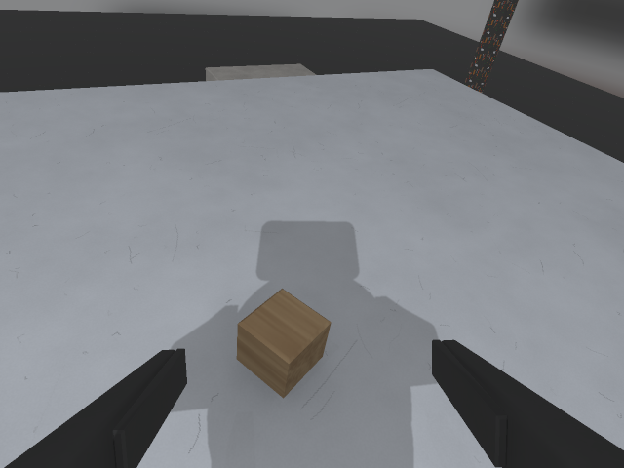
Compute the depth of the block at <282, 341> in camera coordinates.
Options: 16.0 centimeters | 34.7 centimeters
16.0 centimeters
